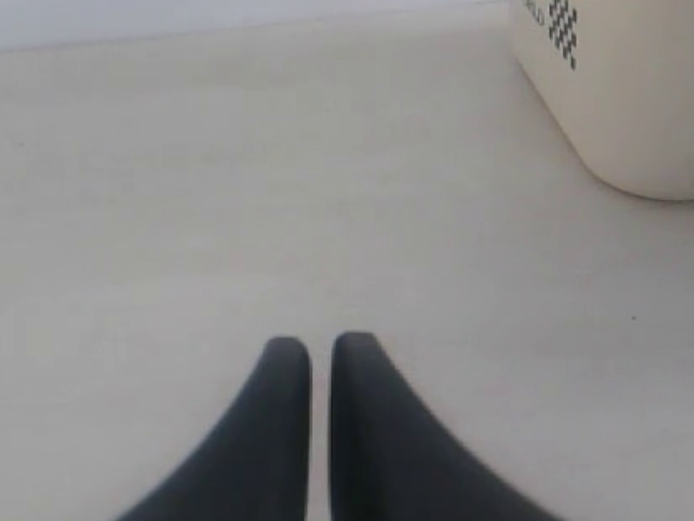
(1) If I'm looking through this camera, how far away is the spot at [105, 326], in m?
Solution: 0.403 m
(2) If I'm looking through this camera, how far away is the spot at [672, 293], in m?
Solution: 0.387 m
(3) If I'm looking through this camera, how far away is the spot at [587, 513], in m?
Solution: 0.302 m
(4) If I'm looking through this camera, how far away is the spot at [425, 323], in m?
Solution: 0.384 m
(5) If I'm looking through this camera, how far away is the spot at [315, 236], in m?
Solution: 0.444 m
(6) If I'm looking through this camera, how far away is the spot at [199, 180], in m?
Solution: 0.496 m
